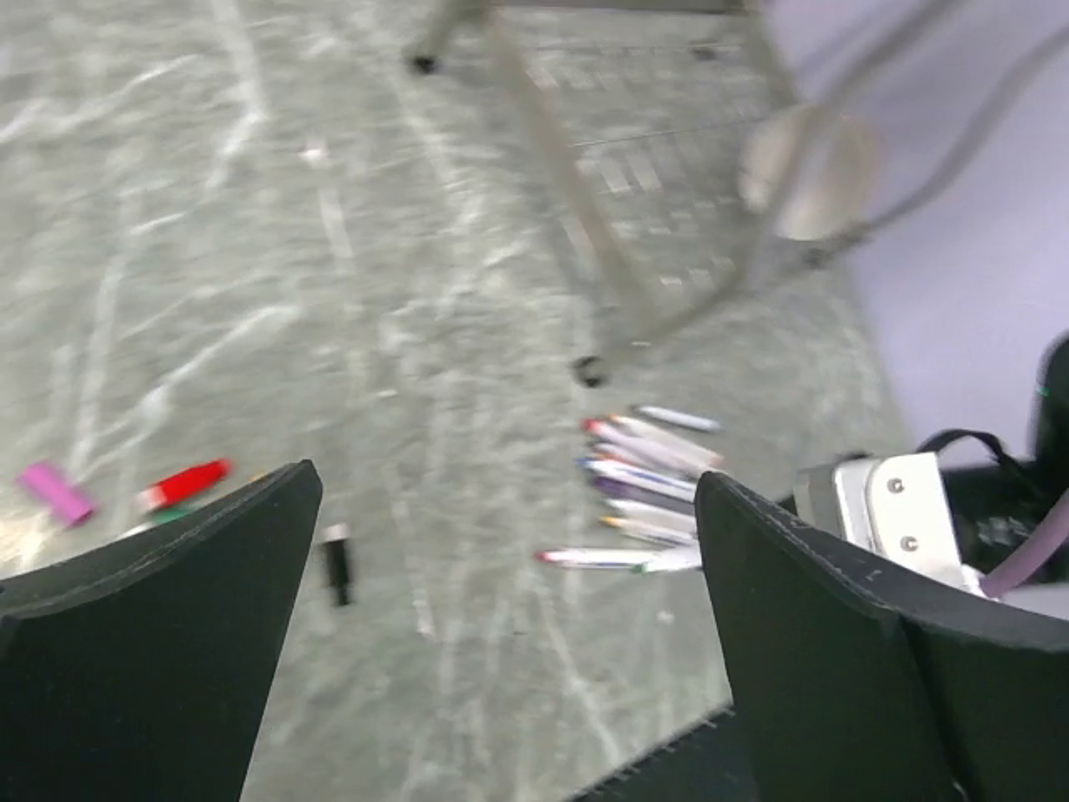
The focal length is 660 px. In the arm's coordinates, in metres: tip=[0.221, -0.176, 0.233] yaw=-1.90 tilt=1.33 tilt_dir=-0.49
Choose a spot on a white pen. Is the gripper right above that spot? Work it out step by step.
White pen: pixel (677, 418)
Spot straight below the gripper: (272, 583)
Gap right in the image ~ 0.279 m
Gap up in the image ~ 0.147 m
Image right, in the arm's axes = (cos(yaw), sin(yaw)) = (cos(-1.90), sin(-1.90)) = (-0.323, -0.946)
Image up, in the arm's axes = (-sin(yaw), cos(yaw)) = (0.946, -0.323)
Move = gap right * image right + gap up * image up = 0.279 * (-0.323, -0.946) + 0.147 * (0.946, -0.323) = (0.049, -0.311) m
New position = tip + move = (0.221, -0.176) + (0.049, -0.311) = (0.270, -0.487) m
Length of the move = sqrt(0.049**2 + (-0.311)**2) = 0.315 m
Lined up (within 0.02 m)? 0.315 >= 0.02, so no
